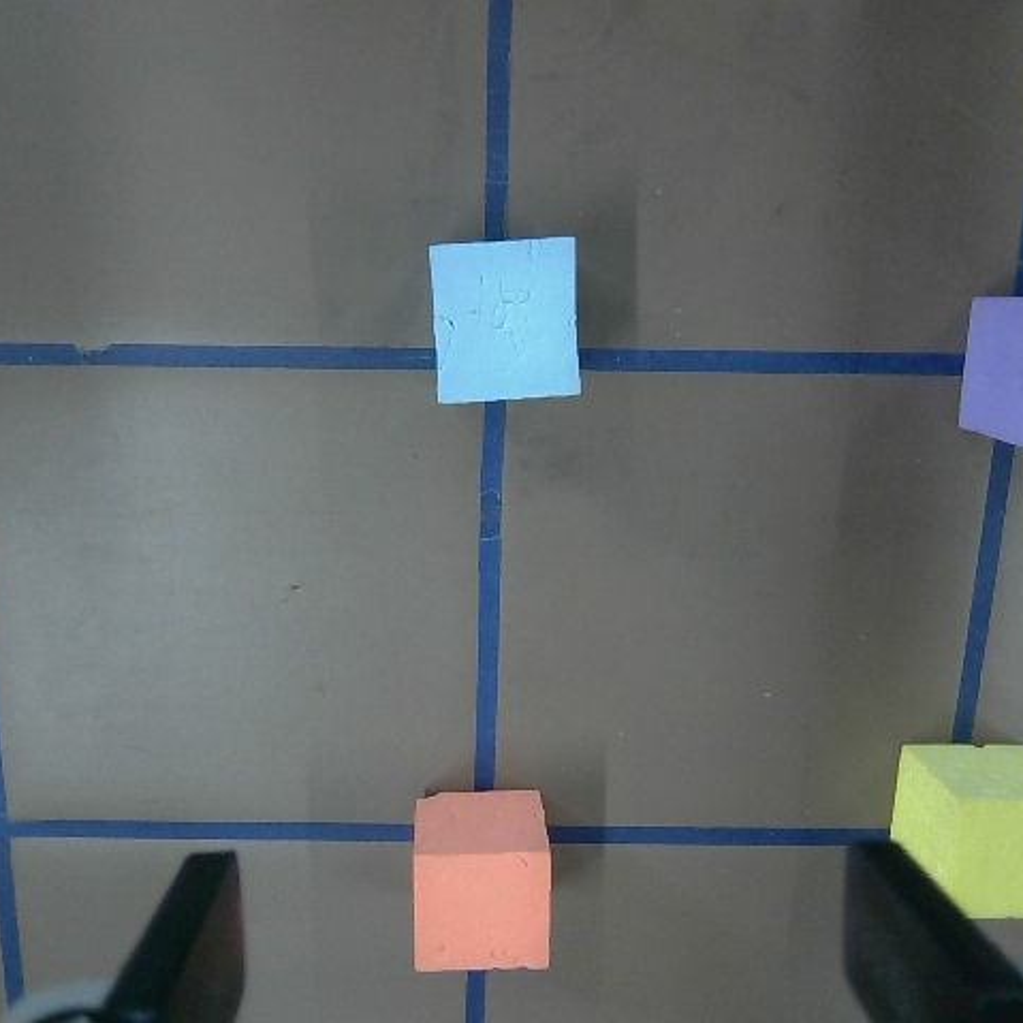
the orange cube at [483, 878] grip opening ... 6.1 cm.
